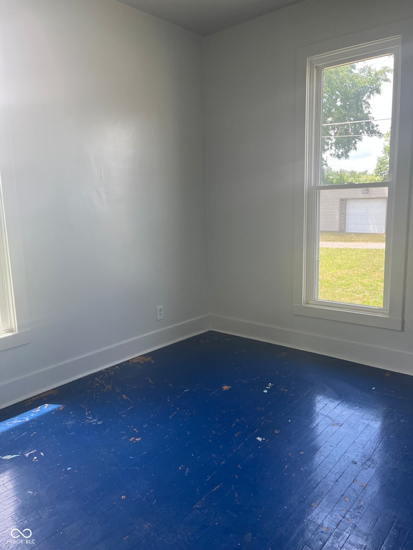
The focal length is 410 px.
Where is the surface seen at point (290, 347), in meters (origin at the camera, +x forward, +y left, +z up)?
(3.45, -0.71, -0.61)

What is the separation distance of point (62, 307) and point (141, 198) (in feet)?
3.50

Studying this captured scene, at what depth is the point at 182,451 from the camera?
2.05 meters

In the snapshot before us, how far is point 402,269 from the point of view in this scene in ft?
9.27

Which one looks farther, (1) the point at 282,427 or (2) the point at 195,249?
(2) the point at 195,249

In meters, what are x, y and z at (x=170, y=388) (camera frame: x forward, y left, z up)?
(2.74, 0.24, -0.76)

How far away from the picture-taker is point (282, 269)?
3465 millimetres

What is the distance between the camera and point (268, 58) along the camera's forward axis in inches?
130

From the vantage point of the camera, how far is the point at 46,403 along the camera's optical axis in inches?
101

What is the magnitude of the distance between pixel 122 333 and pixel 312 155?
2.04 metres

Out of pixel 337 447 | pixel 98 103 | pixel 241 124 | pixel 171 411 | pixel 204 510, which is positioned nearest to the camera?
pixel 204 510

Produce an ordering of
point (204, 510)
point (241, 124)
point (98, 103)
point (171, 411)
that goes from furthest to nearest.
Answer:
point (241, 124), point (98, 103), point (171, 411), point (204, 510)

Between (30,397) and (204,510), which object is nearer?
(204,510)

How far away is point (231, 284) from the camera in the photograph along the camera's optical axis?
3.84m

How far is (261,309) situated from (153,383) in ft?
4.21

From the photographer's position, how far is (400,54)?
2.69 m

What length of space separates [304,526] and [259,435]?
2.04 ft

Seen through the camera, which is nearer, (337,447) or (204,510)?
(204,510)

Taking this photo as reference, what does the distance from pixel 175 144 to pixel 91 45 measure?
1000 mm

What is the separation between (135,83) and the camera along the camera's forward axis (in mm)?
3152

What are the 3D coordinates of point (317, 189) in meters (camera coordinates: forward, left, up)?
(3.21, -0.87, 0.67)

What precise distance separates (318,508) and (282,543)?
244mm

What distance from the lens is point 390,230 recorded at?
2.88 meters
